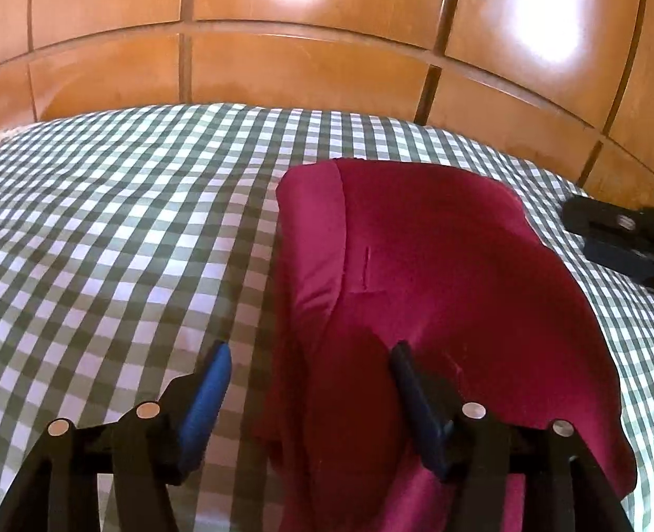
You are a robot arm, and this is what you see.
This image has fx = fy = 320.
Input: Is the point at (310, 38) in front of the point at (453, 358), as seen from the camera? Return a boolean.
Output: False
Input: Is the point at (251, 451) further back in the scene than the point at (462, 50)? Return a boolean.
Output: False
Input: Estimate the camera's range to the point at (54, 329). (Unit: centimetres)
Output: 16.0
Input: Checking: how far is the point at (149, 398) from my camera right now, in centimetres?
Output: 14.8
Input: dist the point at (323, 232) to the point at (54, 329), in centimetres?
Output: 19.1
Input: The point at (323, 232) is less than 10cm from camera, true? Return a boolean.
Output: False
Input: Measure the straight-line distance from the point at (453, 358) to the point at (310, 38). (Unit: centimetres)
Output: 48.4
